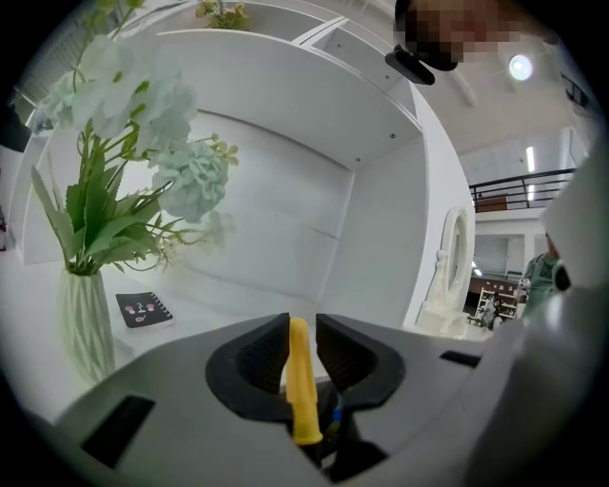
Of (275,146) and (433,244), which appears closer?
(275,146)

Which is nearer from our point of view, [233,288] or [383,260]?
[383,260]

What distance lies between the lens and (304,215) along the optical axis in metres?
0.39

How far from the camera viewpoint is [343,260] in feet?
1.21

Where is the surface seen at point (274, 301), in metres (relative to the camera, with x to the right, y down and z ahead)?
(-0.077, 0.148, 0.351)

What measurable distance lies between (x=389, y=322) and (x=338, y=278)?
180mm

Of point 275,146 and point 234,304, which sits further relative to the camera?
point 275,146

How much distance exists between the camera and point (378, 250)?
273mm

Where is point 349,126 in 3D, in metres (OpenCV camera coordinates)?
(0.104, -0.271, 0.268)

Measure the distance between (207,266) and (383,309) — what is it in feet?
1.25

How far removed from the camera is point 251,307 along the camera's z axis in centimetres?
32.8

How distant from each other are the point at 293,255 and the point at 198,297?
259 mm

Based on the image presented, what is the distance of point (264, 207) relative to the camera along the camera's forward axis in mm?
353

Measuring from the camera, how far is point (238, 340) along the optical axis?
0.06m

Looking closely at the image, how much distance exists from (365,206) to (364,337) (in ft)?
1.11

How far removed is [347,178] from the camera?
0.43 m

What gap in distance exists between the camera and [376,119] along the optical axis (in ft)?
0.74
